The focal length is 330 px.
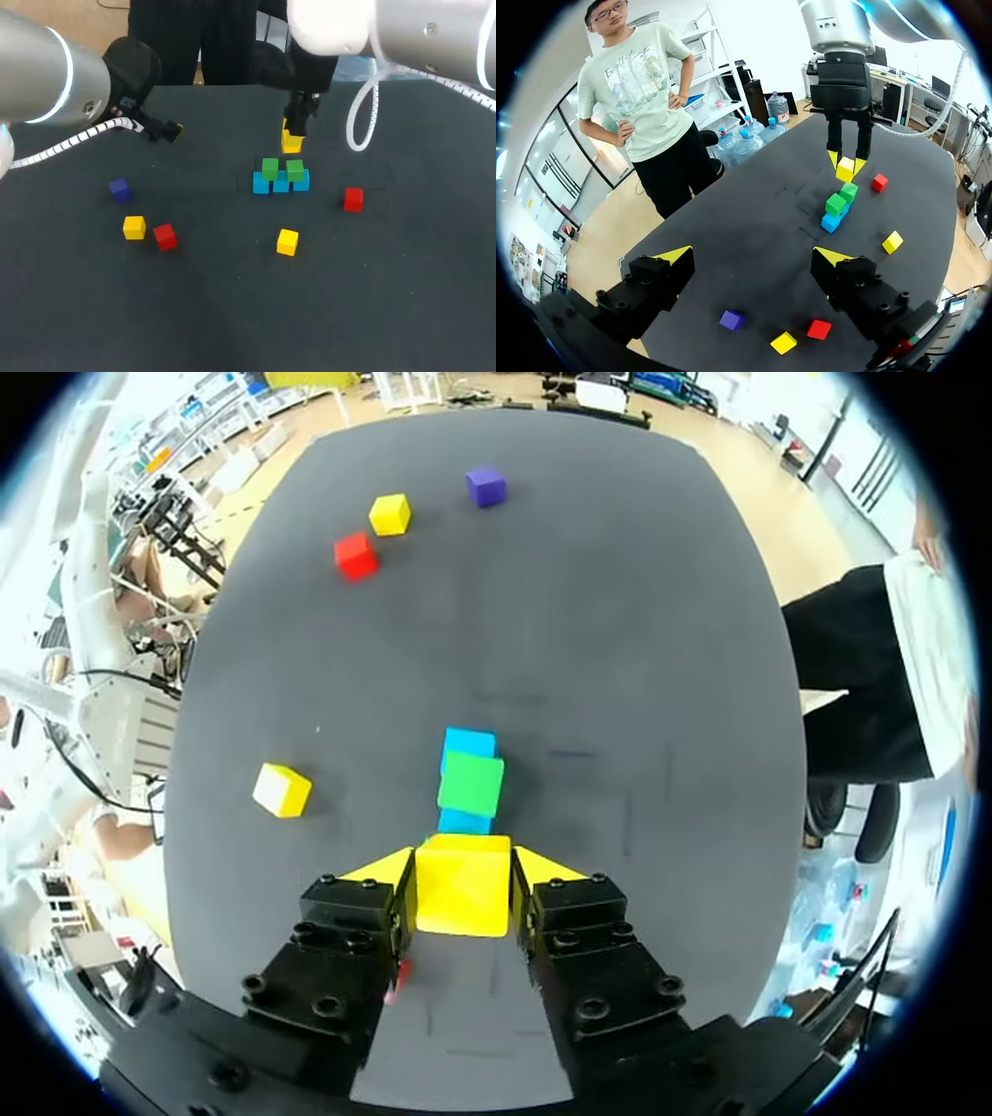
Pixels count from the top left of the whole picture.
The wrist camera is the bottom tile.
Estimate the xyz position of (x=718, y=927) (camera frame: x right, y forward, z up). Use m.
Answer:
(0.207, 0.181, -0.166)

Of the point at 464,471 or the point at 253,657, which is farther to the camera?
the point at 464,471

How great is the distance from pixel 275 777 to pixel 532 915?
0.208m

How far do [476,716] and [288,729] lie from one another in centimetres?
15.8

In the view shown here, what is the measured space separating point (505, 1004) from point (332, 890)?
220mm

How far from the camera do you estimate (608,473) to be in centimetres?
27.7

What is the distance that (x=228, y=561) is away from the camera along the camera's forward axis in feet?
4.309

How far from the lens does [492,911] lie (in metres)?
0.093

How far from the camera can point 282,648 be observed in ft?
0.860

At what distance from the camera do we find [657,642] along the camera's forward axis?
23.2cm

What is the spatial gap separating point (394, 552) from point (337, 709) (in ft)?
0.519

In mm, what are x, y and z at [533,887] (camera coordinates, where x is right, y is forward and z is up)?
(15, 77, -40)

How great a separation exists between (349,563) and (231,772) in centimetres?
22.0

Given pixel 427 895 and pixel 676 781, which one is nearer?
pixel 427 895

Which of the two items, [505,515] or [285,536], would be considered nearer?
[505,515]

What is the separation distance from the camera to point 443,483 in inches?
11.39

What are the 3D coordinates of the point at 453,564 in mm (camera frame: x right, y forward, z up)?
(-18, 262, 147)

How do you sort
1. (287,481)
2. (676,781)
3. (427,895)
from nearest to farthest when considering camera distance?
1. (427,895)
2. (676,781)
3. (287,481)

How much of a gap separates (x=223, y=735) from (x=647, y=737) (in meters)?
0.373

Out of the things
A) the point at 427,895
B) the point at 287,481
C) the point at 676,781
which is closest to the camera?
the point at 427,895

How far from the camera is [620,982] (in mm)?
45

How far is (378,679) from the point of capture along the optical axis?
24.6 centimetres

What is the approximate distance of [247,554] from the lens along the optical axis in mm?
302
